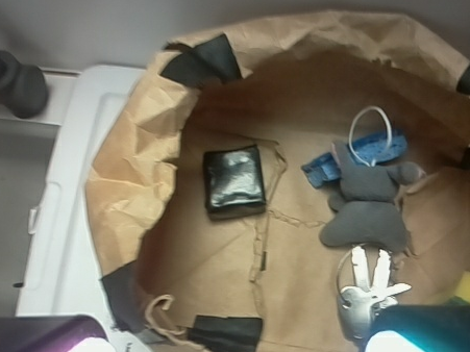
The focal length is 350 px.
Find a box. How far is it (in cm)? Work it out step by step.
Pixel: (232, 180)
Opposite edges: (228, 150), (238, 217)
Size in pixels = √((238 - 228)² + (217 - 150)²) = 68 px
True size ≈ 4.8 cm
Distance = focal length · true size / size in pixels = 350 · 4.8 / 68 = 24.7 cm
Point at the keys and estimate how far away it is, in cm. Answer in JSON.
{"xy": [367, 294], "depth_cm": 24.5}
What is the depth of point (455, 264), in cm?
24.8
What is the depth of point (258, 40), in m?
0.17
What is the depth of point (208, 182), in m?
0.24
